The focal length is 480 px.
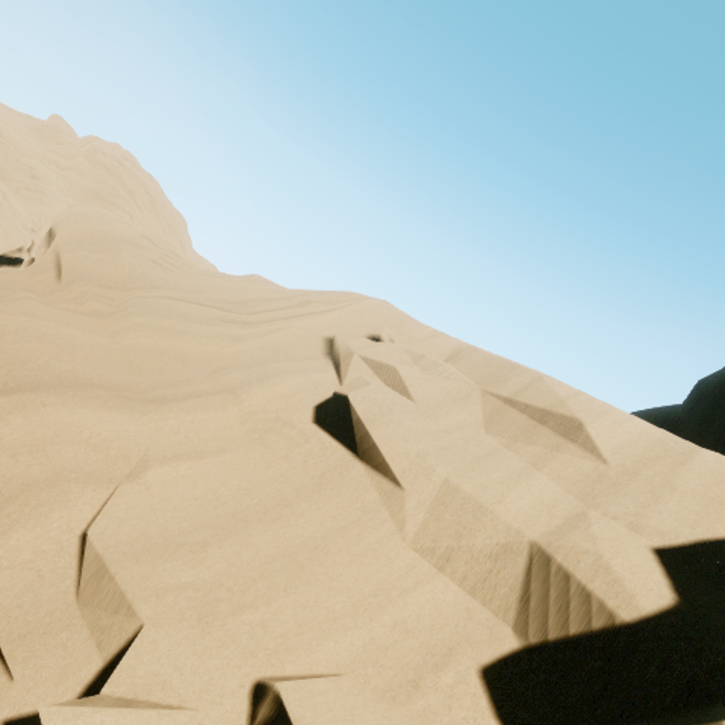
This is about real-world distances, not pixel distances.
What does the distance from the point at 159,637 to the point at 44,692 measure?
659mm

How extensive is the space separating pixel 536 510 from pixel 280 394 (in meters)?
2.63

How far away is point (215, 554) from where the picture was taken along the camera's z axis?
299cm

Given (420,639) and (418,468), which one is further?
(418,468)

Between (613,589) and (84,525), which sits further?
(84,525)

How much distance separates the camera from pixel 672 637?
1.86 meters

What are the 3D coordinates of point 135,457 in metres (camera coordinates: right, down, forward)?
(-1.72, 0.75, 3.89)

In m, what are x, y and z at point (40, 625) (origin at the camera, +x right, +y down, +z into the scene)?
(-1.77, 1.47, 2.79)

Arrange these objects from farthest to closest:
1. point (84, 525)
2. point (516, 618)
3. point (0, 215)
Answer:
1. point (0, 215)
2. point (84, 525)
3. point (516, 618)

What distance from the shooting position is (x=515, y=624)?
94.6 inches

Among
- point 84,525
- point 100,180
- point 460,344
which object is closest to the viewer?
point 84,525

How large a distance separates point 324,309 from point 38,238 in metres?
41.5

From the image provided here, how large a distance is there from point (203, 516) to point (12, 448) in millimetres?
1548

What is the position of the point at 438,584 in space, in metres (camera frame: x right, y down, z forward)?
(0.44, 1.29, 2.67)

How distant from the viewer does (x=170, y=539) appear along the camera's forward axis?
310 cm

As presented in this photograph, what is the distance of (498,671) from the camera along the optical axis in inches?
88.1

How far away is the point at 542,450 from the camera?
323 centimetres

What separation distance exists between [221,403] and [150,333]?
1803 millimetres

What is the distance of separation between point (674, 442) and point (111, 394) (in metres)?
4.48

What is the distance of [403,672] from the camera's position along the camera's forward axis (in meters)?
2.31

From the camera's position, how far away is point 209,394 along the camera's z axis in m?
4.69

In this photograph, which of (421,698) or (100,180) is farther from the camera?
(100,180)

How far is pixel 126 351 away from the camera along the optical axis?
5.37 metres
